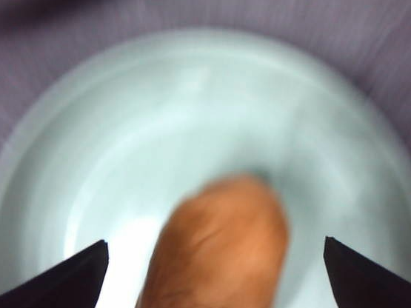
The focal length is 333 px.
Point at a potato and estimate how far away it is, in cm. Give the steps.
Pixel: (212, 271)
Opposite edges: (154, 250), (277, 290)
Size in pixels = sqrt((277 - 154)**2 + (290 - 250)**2) = 129 px
Actual size ~ 4.3 cm
Distance from the camera = focal length * actual size / size in pixels = 333 * 4.3 / 129 = 11.1 cm
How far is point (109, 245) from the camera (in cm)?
16.6
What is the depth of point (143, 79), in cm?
15.2
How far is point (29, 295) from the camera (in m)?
0.083
